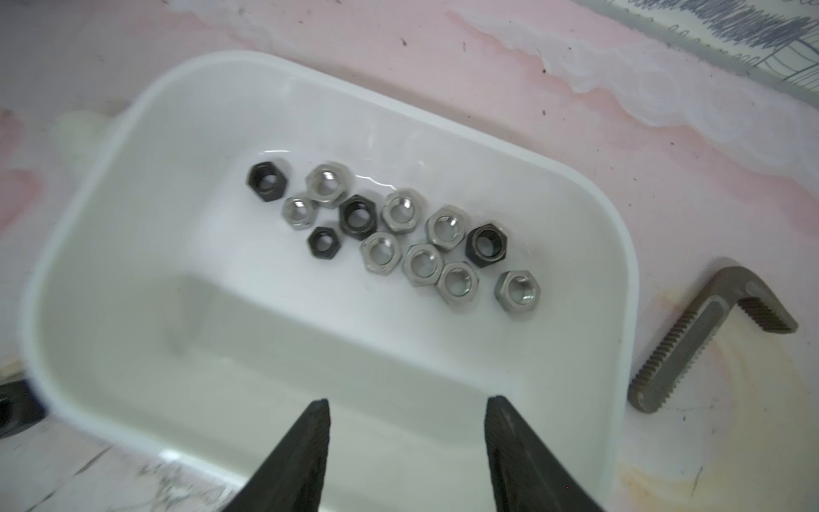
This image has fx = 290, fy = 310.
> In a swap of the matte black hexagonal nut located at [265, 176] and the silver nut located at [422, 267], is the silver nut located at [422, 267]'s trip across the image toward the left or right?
Left.
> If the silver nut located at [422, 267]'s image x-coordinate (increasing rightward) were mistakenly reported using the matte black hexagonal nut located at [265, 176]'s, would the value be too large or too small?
Too small.
